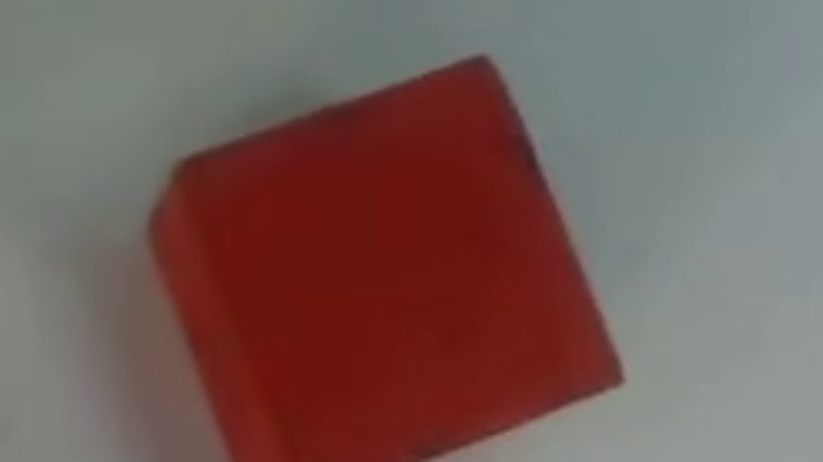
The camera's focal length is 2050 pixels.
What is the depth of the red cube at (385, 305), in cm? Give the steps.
Real size ≈ 4.8 cm
Edges: (312, 115), (441, 452)
Apparent size = √((441 - 312)² + (452 - 115)²) = 361 px
Distance from the camera = focal length · real size / apparent size = 2050 · 4.8 / 361 = 27.3 cm
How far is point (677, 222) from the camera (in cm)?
32.9
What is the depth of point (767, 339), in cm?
32.7
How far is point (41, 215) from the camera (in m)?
0.316
